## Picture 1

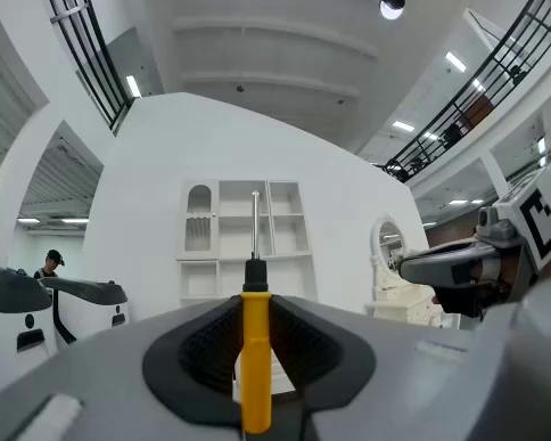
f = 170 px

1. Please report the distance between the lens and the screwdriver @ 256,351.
0.10 m
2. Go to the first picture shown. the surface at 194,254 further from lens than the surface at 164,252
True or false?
false
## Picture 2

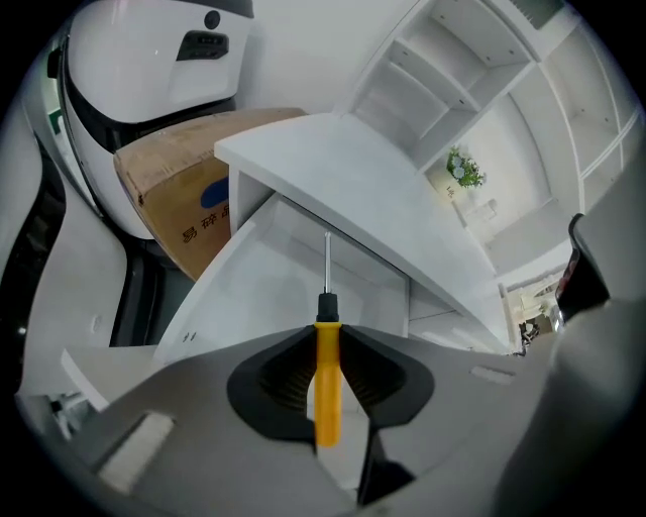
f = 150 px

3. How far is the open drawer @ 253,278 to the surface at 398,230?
0.24 m
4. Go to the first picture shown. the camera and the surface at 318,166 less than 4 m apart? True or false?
true
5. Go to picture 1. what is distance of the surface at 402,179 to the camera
4.36 m
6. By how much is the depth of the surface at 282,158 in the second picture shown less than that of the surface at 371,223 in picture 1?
1.67 m
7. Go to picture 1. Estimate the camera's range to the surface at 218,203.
1.22 m
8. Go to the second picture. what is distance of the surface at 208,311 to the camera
0.20 m
